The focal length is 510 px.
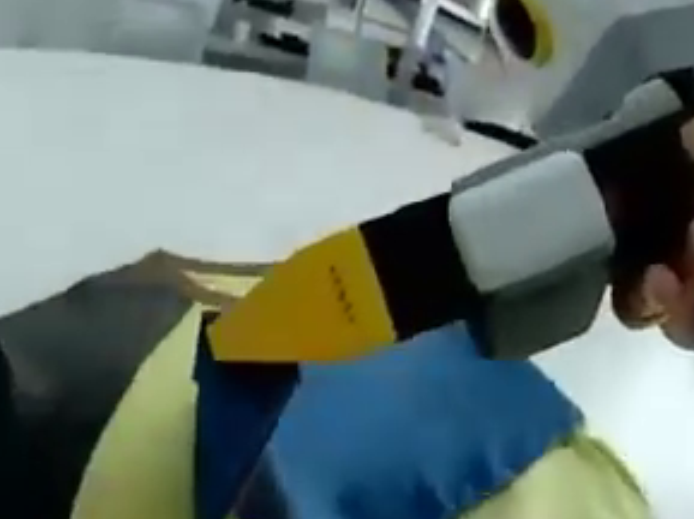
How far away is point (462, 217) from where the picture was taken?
4.41 inches

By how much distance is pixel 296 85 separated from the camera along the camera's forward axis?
1115mm

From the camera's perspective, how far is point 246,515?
0.160m

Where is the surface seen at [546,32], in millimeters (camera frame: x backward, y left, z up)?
(-143, -68, 71)

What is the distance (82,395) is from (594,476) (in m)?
0.294

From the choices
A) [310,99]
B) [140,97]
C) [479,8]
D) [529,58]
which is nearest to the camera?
[529,58]

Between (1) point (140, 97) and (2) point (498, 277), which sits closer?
(2) point (498, 277)

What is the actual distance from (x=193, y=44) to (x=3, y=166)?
0.937 m

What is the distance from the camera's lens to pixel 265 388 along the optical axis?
13.3cm

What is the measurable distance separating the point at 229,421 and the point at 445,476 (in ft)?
0.445

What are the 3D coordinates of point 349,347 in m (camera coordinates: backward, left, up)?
(-0.123, -0.001, -0.021)

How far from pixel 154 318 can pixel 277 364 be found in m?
0.133

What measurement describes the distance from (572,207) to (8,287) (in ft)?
0.834

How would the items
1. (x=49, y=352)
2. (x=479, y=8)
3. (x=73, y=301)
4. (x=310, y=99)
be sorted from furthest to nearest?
(x=479, y=8)
(x=310, y=99)
(x=73, y=301)
(x=49, y=352)

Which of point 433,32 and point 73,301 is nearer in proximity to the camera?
point 73,301

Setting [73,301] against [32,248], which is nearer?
[73,301]

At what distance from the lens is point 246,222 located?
0.386 metres

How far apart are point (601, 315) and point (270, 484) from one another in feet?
1.605

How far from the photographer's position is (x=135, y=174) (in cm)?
39.9

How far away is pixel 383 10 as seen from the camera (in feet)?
9.732

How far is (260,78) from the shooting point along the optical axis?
105.2 centimetres

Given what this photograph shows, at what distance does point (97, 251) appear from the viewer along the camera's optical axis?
28.1cm

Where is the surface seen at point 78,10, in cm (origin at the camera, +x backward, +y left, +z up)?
(-100.3, 59.9, 62.5)
